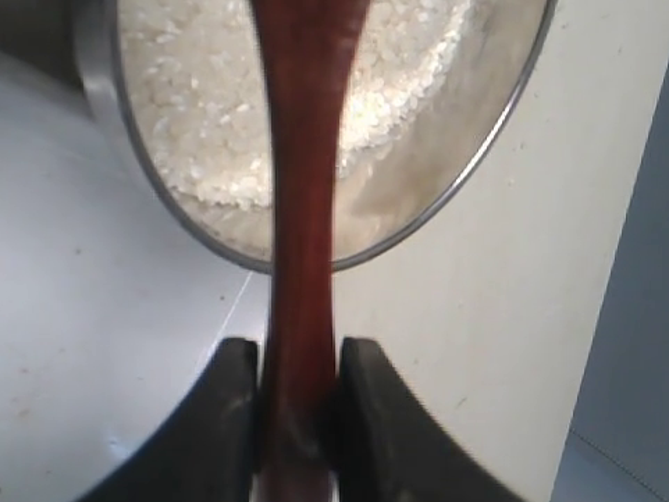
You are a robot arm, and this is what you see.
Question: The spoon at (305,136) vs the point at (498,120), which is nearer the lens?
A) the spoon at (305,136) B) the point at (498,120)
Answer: A)

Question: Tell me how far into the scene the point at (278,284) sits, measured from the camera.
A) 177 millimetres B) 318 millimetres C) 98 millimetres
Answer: C)

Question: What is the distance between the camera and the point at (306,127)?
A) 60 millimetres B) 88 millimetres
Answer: B)

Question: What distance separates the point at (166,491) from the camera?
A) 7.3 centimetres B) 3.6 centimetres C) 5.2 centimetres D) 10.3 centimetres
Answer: A)

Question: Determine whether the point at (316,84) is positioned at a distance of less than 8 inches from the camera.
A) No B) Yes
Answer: B)

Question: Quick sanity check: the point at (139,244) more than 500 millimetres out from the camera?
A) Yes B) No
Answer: B)

